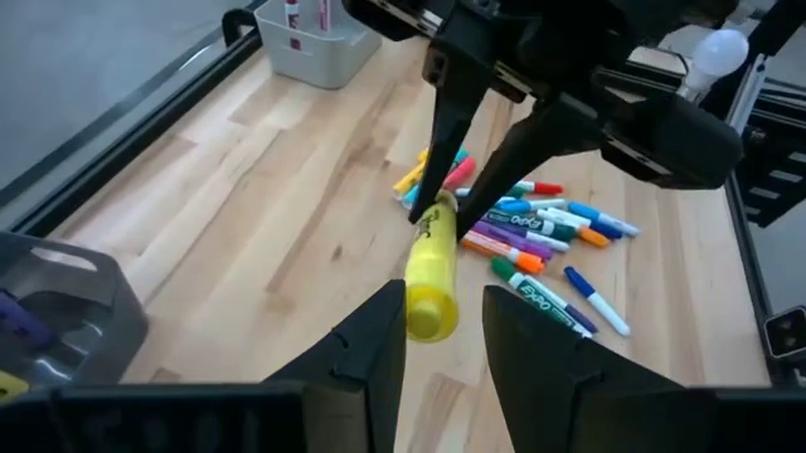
Looking from the camera, on which side of the yellow marker at [432, 308] would you find the blue marker at [577, 281], left or right?
right
Where should a robot be, right or left of the blue marker at [577, 281], to push it away from the side edge of the picture it's nearest?
right
If the yellow marker at [432, 308] and the blue marker at [577, 281] were towed in a line straight toward the camera, would the yellow marker at [432, 308] be in front?
yes
